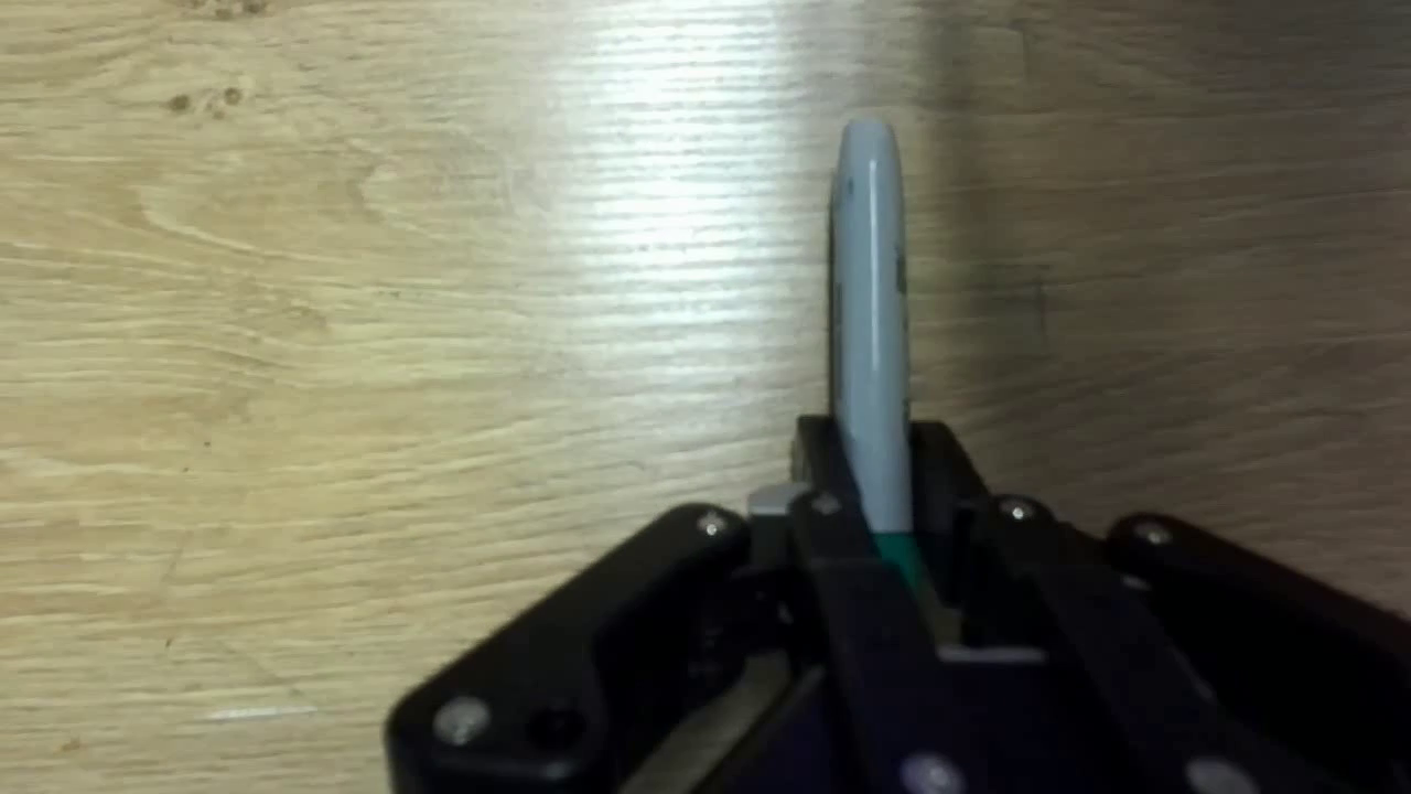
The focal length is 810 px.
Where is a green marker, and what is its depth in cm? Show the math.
Location: (870, 297)
Edges: (831, 328), (907, 326)
Span in the image = √((907 − 831)² + (328 − 326)²) = 76 px
Real span ≈ 1.5 cm
Distance = focal length × real span / span in the image = 810 × 1.5 / 76 = 16.0 cm
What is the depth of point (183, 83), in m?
0.182
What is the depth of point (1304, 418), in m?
0.179
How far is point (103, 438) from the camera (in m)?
0.168
